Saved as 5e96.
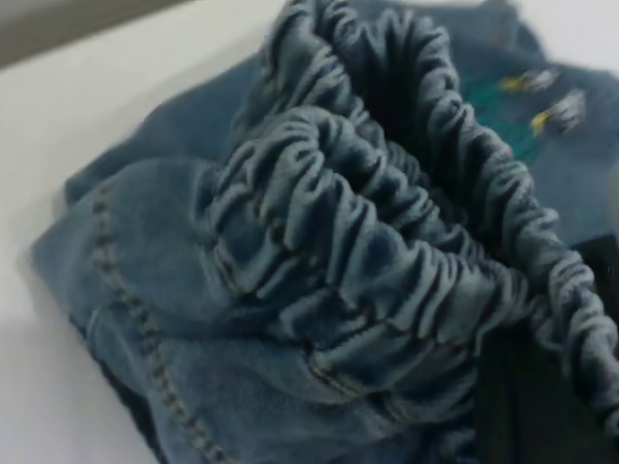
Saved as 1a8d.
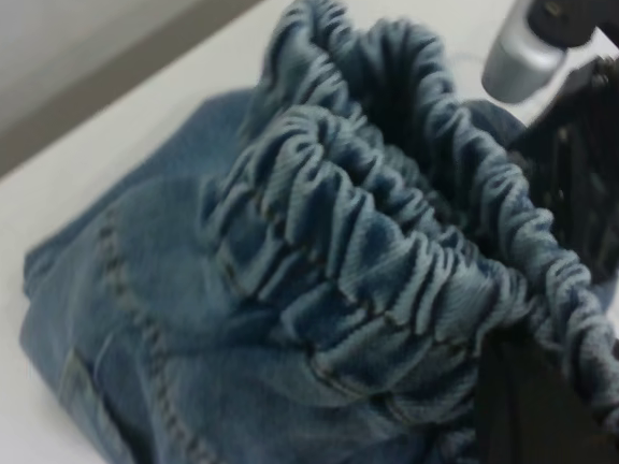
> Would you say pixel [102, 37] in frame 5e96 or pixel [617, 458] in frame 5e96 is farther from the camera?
pixel [102, 37] in frame 5e96
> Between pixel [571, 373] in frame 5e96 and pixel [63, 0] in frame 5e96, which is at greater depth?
pixel [63, 0] in frame 5e96
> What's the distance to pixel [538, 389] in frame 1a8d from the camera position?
10.4 cm
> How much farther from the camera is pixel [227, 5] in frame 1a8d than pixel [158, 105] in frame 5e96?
20.1 cm
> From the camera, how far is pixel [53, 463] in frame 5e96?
25.4 cm
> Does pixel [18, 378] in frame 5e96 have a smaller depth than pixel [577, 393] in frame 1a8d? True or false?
false
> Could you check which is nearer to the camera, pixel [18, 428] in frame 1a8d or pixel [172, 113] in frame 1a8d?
pixel [18, 428] in frame 1a8d
